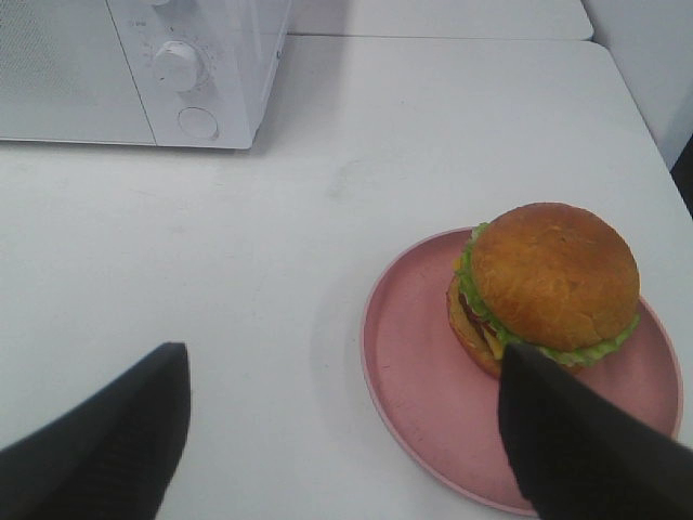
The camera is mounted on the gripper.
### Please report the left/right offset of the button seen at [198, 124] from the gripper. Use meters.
0.128 meters left

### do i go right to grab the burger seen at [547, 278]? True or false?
True

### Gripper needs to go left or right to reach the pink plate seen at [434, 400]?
Right

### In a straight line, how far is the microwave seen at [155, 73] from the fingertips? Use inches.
15.6 inches

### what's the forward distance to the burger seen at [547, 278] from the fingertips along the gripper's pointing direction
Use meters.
0.176 meters

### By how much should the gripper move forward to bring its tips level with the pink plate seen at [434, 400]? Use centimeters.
19.5 centimeters

